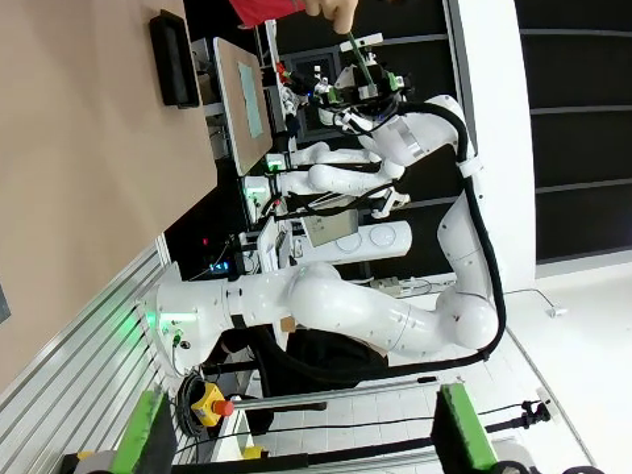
For the log: distance between point x=619, y=361 and point x=140, y=228 (m)? Digits only. Answer: 4.03
At what distance from the camera does point x=295, y=184 appear (m)? Digits only. Answer: 2.09
Which is closer: point x=156, y=42, point x=619, y=361? Answer: point x=156, y=42
Of point x=194, y=289 and point x=578, y=186, is the latter farther from the camera? Reply YES or NO. Answer: YES
How far away does point x=140, y=228 sit from the point where this was shot (m)? Digits only. Answer: 0.64
Give the 3D distance separating point x=194, y=289 and point x=578, y=186. Give it in m. Digits only. Answer: 5.18
Tell me the distance from the viewpoint to point x=556, y=331. Give it in m. Digits only. Answer: 4.04
